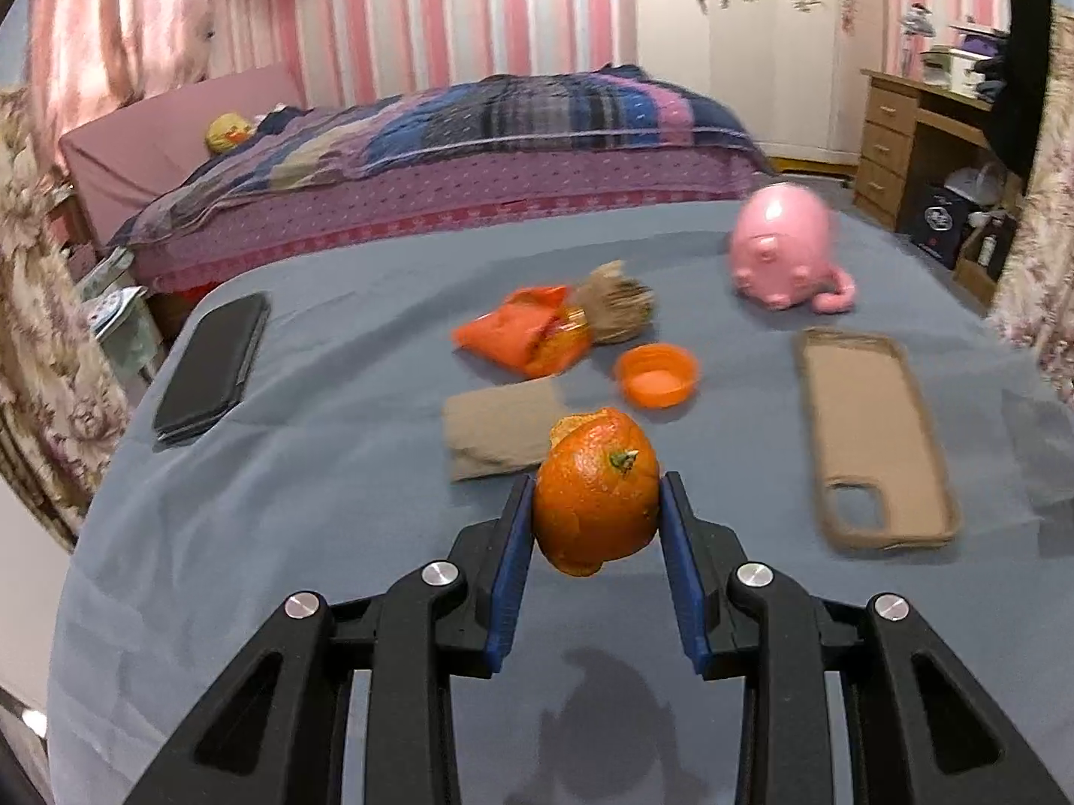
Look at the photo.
Measured across, the orange lid at (656, 375) comes to 4.4cm.
The black case at (205, 386) sits 23.8cm from the camera.
The Euclidean distance from the grey bedcover at (597, 755) to the orange lid at (656, 375) measures 18.7cm.
The distance between the camera and the orange lid at (656, 375) comes out to 25.1cm.
